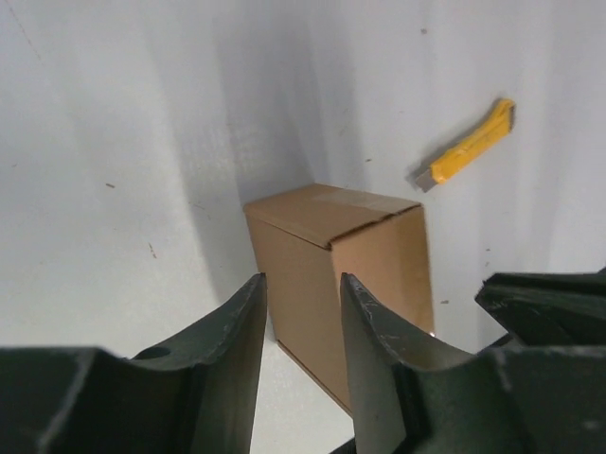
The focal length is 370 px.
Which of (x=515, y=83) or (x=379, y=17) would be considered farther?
(x=515, y=83)

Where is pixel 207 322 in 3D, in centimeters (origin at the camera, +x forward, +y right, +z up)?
(9.5, -2.5, -2.4)

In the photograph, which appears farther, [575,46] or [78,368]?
[575,46]

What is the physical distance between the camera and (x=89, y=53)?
18.8cm

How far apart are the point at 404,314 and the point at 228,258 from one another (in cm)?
12.0

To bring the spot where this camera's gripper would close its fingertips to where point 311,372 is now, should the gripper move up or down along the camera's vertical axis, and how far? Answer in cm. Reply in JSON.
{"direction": "down", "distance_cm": 7.4}

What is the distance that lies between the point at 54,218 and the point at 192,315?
10.0 centimetres

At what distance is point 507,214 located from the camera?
1.342ft

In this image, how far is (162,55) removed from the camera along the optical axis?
0.205m

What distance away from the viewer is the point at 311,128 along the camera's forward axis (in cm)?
26.2

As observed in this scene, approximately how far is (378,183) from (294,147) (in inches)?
3.32

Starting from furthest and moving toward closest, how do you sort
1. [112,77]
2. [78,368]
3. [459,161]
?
[459,161] > [112,77] > [78,368]

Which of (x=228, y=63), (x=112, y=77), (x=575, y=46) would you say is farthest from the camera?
(x=575, y=46)

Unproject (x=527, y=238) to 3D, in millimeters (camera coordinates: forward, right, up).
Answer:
(442, 267, -11)

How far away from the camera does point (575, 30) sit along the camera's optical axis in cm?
40.2

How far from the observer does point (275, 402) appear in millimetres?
297

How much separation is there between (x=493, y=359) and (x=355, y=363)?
75 millimetres

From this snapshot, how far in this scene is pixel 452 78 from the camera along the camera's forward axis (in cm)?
32.2

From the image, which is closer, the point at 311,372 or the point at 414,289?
the point at 414,289

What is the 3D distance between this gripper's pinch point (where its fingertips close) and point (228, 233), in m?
0.110

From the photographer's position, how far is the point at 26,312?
198 mm

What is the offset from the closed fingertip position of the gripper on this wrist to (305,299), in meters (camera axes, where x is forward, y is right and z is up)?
(0.058, 0.001, -0.021)

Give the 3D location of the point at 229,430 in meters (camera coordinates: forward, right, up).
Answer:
(0.078, -0.016, -0.043)

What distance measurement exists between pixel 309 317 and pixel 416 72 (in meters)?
0.218

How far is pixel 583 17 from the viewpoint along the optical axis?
0.406m

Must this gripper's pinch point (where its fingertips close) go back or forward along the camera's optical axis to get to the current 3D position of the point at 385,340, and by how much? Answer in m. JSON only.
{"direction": "back", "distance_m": 0.067}

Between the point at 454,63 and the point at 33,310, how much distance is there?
0.357m
